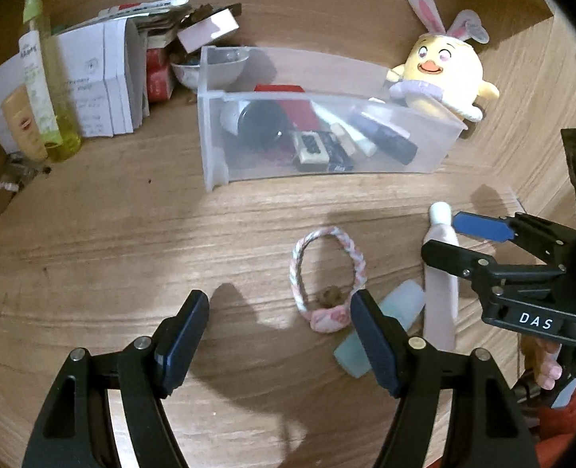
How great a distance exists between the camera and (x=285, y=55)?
0.229m

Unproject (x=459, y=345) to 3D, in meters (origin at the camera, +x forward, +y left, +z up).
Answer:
(0.126, -0.120, -0.078)

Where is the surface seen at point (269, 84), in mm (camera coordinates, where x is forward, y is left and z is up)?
(255, 21, 181)

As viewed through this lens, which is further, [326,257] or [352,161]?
[352,161]

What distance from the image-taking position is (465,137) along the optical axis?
1.173 ft

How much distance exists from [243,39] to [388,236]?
0.343 m

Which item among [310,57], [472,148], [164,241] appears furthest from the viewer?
[472,148]

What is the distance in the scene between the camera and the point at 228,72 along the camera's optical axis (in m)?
0.230

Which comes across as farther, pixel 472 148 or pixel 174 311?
pixel 472 148

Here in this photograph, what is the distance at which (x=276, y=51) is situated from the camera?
221mm

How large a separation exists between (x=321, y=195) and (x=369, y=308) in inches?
4.41

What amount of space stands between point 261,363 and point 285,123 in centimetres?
14.2

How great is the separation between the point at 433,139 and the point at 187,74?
0.282 meters

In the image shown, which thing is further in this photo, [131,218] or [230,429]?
[131,218]

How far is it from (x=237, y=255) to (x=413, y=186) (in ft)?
0.605

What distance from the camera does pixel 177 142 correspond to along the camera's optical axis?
206 mm

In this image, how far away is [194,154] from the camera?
198 mm

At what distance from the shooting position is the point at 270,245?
15.5 cm

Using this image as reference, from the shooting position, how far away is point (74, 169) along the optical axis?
167mm

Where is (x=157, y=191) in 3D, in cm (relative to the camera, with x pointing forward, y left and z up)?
(16.7, 10.0, 3.3)

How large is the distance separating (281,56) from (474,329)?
327mm

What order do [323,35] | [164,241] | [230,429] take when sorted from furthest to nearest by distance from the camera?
[323,35] → [164,241] → [230,429]

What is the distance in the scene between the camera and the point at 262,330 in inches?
4.79
